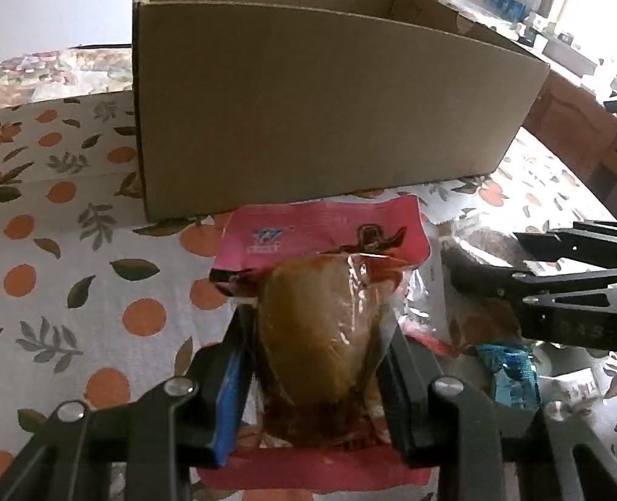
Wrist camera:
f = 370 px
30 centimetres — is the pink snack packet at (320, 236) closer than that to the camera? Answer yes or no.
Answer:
Yes.
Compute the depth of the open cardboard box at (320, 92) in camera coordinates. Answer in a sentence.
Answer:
That's 17.3 centimetres.
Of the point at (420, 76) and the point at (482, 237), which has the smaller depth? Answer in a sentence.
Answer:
The point at (420, 76) is the nearer one.
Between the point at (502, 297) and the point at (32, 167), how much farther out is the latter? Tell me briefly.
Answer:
3.1 centimetres, approximately.
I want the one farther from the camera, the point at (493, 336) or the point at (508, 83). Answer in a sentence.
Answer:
The more distant is the point at (508, 83).
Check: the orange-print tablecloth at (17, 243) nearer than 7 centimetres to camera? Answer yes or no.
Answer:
No.
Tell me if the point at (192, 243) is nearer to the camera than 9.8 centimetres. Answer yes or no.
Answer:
No.
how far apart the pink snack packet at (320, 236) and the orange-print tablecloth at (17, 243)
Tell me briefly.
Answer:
approx 17.4 centimetres
